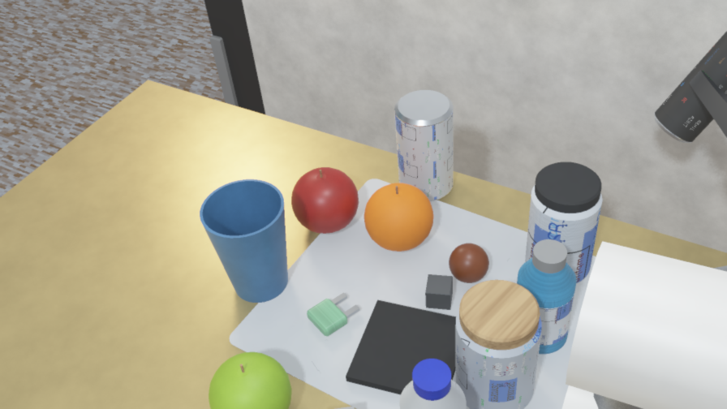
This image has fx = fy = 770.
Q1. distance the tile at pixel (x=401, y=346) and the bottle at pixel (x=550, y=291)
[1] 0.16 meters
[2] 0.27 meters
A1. 1

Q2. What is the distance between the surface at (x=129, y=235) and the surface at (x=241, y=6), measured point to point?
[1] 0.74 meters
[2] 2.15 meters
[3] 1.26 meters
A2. 3

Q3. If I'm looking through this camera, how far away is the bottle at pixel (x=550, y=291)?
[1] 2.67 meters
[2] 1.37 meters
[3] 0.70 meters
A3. 3

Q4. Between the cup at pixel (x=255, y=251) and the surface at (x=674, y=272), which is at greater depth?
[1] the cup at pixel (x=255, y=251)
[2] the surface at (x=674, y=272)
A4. 1

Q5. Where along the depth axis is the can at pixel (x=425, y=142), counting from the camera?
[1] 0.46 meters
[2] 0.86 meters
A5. 2

